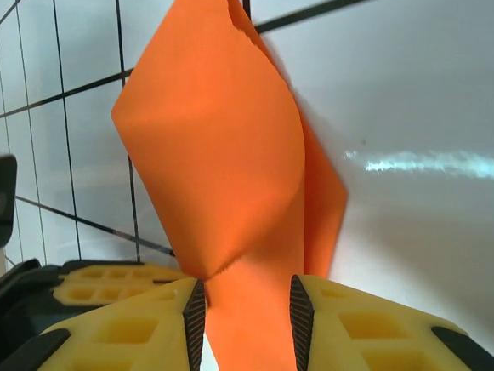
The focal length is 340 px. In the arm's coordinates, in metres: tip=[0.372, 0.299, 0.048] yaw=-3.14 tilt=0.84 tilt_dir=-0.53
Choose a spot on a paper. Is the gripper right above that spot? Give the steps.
Paper: pixel (224, 151)
Spot straight below the gripper: (316, 261)
Gap right in the image: about -0.042 m
Gap up in the image: about 0.039 m
Image right, in the arm's axes = (cos(yaw), sin(yaw)) = (cos(-3.14), sin(-3.14)) = (-1.000, -0.002)
Image up, in the arm's axes = (-sin(yaw), cos(yaw)) = (0.002, -1.000)
Move = gap right * image right + gap up * image up = -0.042 * (-1.000, -0.002) + 0.039 * (0.002, -1.000) = (0.042, -0.039) m
Goal = tip + move = (0.372, 0.299) + (0.042, -0.039) = (0.414, 0.260) m
Distance to move = sqrt(0.042^2 + (-0.039)^2) = 0.057 m
Lined up (within 0.02 m)? 0.057 >= 0.02, so no
